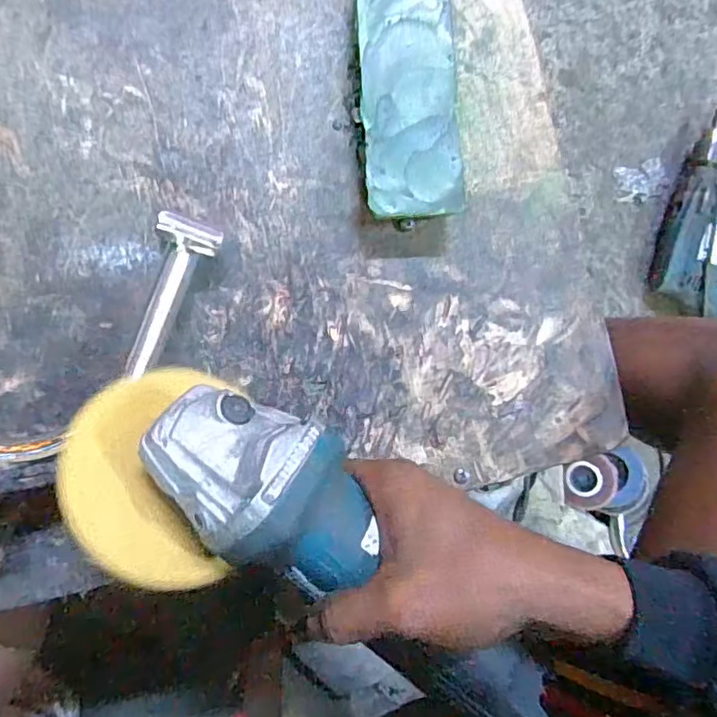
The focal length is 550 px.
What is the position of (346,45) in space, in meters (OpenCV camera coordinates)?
(-0.008, -0.218, 0.374)

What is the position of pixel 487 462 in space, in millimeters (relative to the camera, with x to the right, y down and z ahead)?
(93, 74, 395)

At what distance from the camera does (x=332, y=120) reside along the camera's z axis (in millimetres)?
376

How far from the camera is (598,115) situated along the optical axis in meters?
0.83

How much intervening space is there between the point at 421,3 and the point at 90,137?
23.7 cm

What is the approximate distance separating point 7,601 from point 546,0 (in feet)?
3.32

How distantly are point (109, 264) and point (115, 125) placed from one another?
9.4 cm

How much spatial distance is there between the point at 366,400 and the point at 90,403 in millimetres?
172

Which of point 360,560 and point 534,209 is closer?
point 360,560

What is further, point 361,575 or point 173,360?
point 173,360

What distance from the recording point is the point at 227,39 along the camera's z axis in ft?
1.21

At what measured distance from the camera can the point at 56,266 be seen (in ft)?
1.21

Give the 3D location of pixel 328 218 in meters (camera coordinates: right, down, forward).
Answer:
(-0.021, -0.098, 0.379)

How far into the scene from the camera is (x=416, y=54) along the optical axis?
0.35 metres

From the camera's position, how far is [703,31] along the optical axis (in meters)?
0.85

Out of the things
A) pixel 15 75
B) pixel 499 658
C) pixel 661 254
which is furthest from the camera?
pixel 661 254

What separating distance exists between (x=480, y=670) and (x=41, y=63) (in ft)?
1.50

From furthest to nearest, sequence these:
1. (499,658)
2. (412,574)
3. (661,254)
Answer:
(661,254) → (499,658) → (412,574)

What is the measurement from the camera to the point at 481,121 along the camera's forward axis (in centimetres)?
38.6

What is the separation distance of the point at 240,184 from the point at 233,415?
17.5cm

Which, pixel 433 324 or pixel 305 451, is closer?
pixel 305 451

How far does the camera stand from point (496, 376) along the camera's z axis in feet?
1.29

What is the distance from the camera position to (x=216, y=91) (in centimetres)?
37.1
